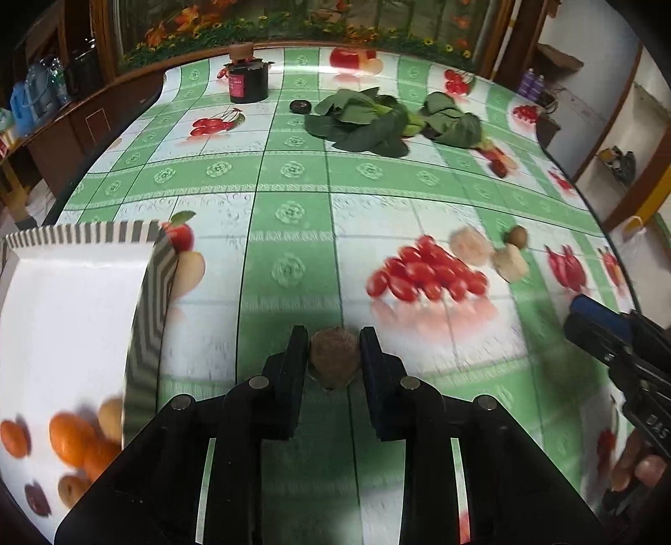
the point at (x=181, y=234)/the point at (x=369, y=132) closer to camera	The point at (x=181, y=234)
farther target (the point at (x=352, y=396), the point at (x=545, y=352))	The point at (x=545, y=352)
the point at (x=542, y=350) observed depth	146 millimeters
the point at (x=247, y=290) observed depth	147 millimeters
